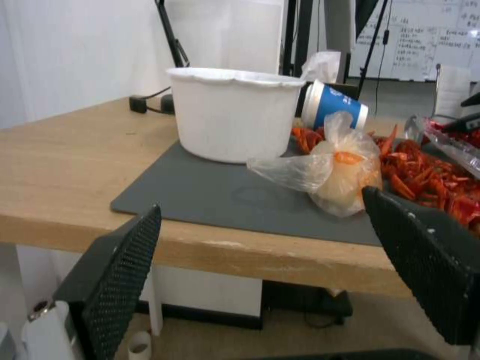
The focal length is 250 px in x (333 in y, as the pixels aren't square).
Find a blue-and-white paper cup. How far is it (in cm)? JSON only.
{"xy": [324, 100], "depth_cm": 50.0}
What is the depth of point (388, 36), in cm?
221.5
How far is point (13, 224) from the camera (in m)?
0.231
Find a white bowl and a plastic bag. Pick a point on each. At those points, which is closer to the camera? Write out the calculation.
White bowl: pixel (235, 115), depth ≈ 32.8 cm
Plastic bag: pixel (342, 164), depth ≈ 24.4 cm
Compare the depths: 24.4 < 32.8
Closer: plastic bag
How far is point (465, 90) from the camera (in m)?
1.832
